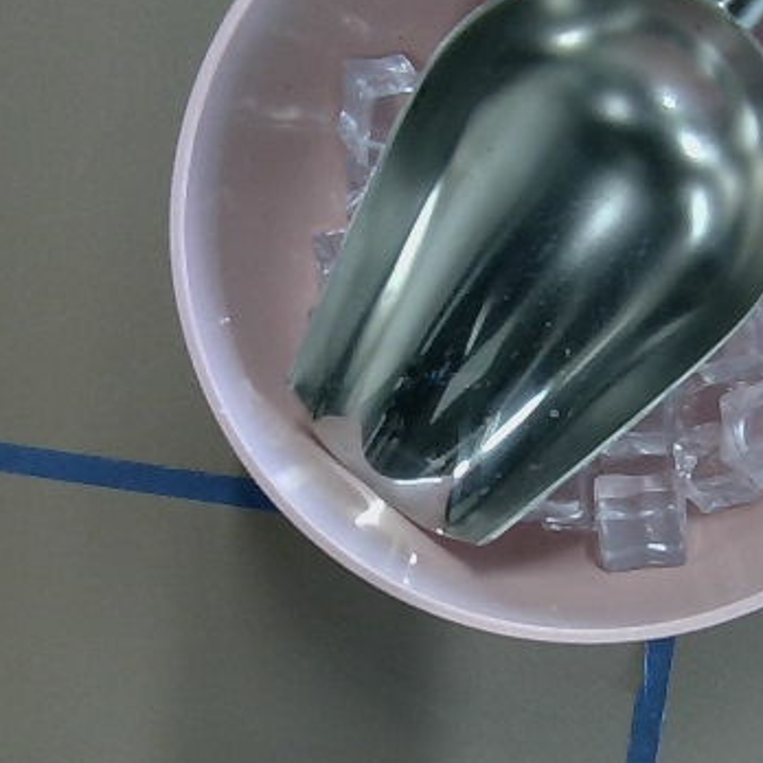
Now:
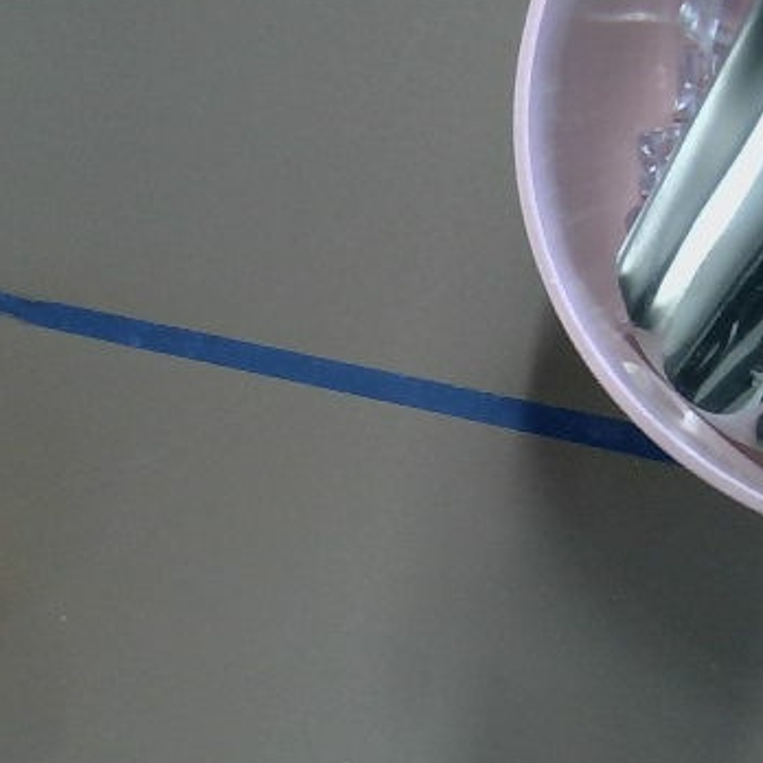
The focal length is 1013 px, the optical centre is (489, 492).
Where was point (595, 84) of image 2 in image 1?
[262, 194]
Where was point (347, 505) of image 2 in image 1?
[66, 586]
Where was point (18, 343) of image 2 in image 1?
out of view
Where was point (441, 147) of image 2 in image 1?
[132, 229]
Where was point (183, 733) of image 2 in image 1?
out of view
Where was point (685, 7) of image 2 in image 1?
[343, 114]
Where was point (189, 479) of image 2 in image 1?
out of view
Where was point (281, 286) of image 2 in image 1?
out of view
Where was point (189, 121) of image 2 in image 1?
out of view
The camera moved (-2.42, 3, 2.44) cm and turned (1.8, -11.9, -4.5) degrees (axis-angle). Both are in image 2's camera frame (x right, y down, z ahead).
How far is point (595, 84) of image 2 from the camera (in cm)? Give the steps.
In image 1: (262, 194)
Lens distortion: small
Without the rotation = (262, 194) rotated by (-1.8, 11.9, 4.5) degrees = (499, 226)
Shift in y = 226 − 84 = 142 px
Pixels from centre = 226 − 492 = -266 px
Depth = (focal length × move down − pixels from centre × move ahead) ÷ shift = (1013 × 3 − (-266) × 2.44) ÷ 142 = (3039 − (-649.04)) ÷ 142 = 3688.04 ÷ 142 = 26.0 cm
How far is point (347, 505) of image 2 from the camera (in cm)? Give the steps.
In image 1: (66, 586)
Lens distortion: small
Without the rotation = (66, 586) rotated by (-1.8, 11.9, 4.5) degrees = (289, 588)
Shift in y = 588 − 505 = 83 px
Pixels from centre = 588 − 492 = 96 px
Depth = (focal length × move down − pixels from centre × move ahead) ÷ shift = (1013 × 3 − 96 × 2.44) ÷ 83 = (3039 − 234.24) ÷ 83 = 2804.76 ÷ 83 = 33.8 cm
